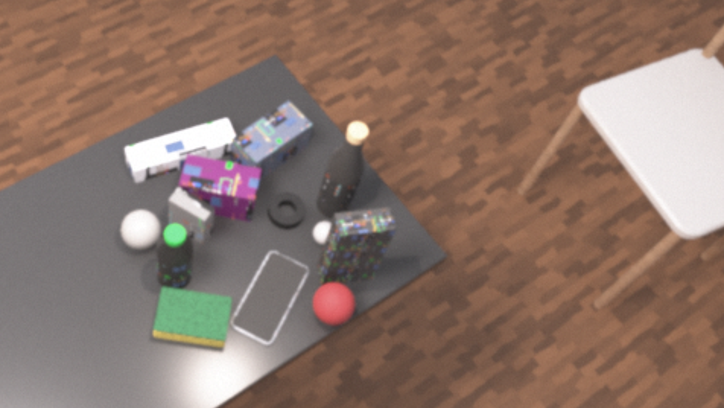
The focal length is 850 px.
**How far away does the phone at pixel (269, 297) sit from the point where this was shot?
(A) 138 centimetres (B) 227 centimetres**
A

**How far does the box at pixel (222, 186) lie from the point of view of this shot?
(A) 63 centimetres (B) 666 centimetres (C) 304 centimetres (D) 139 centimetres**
D

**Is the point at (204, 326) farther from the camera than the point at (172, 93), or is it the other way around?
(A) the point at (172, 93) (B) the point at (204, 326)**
A

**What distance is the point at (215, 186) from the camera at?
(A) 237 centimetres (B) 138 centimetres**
B

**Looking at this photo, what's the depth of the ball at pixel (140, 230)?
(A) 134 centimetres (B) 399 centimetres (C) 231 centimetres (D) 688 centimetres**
A

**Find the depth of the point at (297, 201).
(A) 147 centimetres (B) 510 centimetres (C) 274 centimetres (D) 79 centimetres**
A

